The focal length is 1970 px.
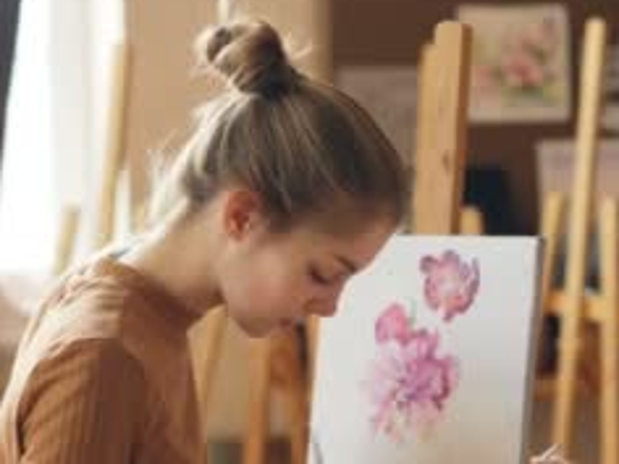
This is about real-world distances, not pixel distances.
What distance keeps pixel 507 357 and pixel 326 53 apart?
1.53 meters

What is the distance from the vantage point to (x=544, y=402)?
153 inches

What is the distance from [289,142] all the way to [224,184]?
7 cm

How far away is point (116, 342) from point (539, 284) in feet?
2.67

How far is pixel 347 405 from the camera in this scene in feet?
8.03

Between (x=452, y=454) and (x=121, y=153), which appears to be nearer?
(x=452, y=454)

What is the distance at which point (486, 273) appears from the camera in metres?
2.36

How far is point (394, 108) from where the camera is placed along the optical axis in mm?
3738

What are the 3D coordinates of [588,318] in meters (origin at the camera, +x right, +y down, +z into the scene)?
(0.45, 0.14, 3.17)

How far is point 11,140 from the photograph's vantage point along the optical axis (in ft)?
12.8

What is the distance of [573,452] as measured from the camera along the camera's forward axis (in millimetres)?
3869

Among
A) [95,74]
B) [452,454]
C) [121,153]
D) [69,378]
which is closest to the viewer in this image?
[69,378]

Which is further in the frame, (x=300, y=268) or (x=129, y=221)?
(x=129, y=221)

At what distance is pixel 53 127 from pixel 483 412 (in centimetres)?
182

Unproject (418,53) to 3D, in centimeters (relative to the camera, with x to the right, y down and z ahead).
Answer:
(21, -34, 376)

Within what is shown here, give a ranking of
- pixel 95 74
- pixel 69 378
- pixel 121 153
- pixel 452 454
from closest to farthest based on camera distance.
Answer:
pixel 69 378 → pixel 452 454 → pixel 121 153 → pixel 95 74

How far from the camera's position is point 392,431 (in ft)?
7.81

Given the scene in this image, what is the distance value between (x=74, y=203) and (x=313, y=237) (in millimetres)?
2218

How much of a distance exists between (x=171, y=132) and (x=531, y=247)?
1.44 m

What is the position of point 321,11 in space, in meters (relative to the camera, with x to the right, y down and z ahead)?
(0.02, -0.41, 3.74)

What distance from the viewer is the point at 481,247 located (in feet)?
7.77

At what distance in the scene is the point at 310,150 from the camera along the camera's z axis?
1.72m

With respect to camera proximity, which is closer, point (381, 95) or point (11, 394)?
point (11, 394)
